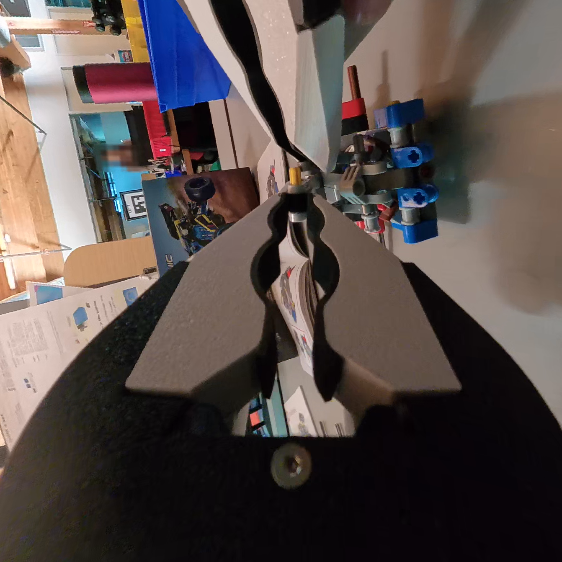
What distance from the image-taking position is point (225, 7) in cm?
10.0

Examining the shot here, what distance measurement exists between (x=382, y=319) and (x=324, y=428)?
36.9cm

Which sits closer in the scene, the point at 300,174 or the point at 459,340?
the point at 459,340

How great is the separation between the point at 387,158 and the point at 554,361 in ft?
0.312

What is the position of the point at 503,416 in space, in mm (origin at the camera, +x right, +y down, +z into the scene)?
(40, 23, 63)

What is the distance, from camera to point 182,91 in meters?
0.440

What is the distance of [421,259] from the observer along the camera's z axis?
0.171 metres

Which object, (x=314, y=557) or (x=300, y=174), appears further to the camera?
(x=300, y=174)

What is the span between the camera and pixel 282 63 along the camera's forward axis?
9.2 cm

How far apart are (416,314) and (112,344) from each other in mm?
69

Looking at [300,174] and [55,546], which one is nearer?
[55,546]

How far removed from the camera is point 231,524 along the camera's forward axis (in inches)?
1.95

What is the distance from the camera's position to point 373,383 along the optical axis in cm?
6.8

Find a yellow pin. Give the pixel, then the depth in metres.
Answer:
[294, 175], 0.135 metres

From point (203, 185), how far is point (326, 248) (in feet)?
1.196

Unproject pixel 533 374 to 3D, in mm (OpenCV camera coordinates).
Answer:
(95, 34, 129)

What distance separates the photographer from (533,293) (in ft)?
0.389

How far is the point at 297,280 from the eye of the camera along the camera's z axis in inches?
12.70
